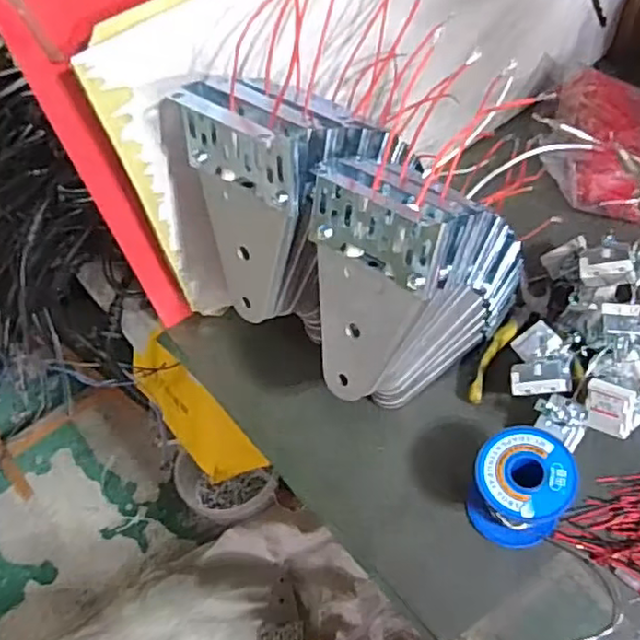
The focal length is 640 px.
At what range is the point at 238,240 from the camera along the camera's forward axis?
1.320ft

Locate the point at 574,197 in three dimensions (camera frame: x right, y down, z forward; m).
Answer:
(0.227, -0.102, 0.555)

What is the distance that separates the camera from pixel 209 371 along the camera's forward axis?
0.524m

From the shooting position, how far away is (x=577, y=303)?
0.489 metres

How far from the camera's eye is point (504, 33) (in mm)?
559

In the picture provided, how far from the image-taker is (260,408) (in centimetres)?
50.1

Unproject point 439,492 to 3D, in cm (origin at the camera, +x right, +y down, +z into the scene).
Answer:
(8.8, 12.7, 43.7)

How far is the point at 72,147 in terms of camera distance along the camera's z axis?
16.14 inches

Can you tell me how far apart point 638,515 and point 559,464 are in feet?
0.285

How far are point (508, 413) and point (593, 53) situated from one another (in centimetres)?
42.7

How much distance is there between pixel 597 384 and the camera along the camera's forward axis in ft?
1.321

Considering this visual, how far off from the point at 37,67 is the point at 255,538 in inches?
38.18

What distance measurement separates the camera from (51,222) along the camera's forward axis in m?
0.564

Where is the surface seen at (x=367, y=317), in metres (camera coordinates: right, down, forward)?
(0.030, 0.002, 0.362)

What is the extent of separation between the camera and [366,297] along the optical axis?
35.7 centimetres
